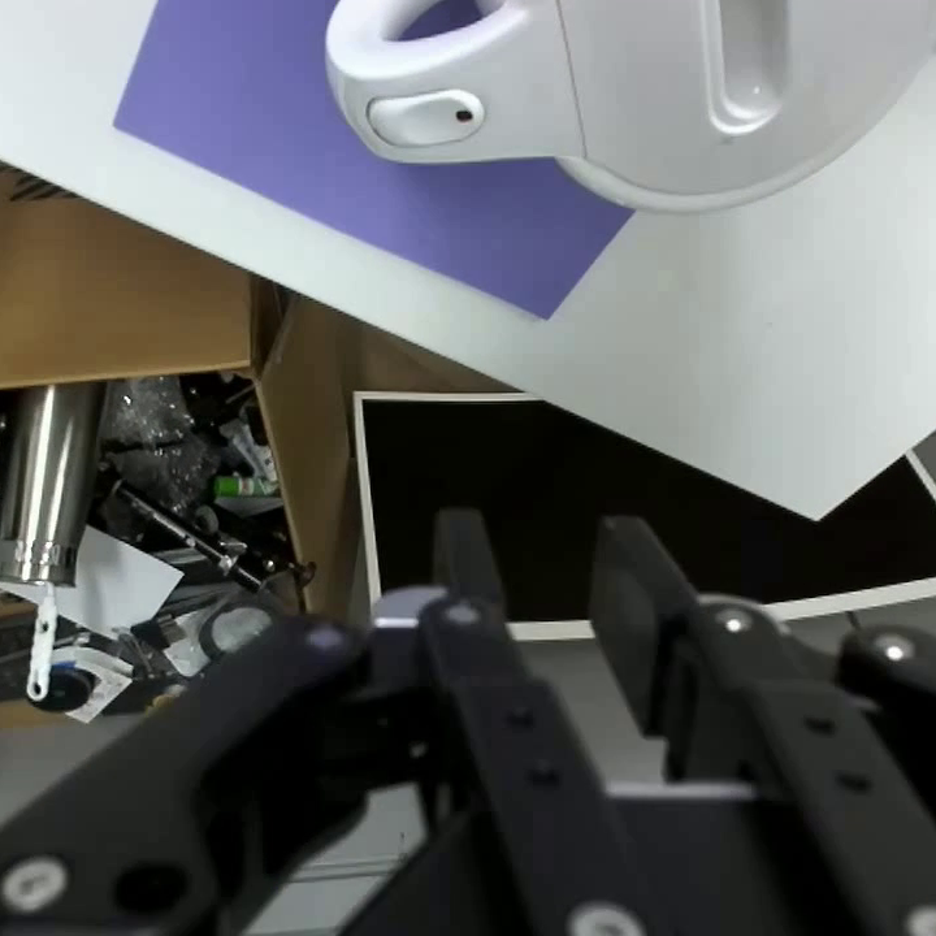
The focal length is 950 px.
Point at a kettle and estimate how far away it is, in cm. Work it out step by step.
Position in the image: (666, 96)
Edge pixels: (338, 105), (891, 105)
Span in pixels = 891 − 338 = 553 px
Real span ≈ 16.5 cm
Depth = focal length × real span ÷ span in pixels = 950 × 16.5 ÷ 553 = 28.3 cm
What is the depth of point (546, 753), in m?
0.093
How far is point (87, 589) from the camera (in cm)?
106.5
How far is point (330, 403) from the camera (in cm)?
118.6
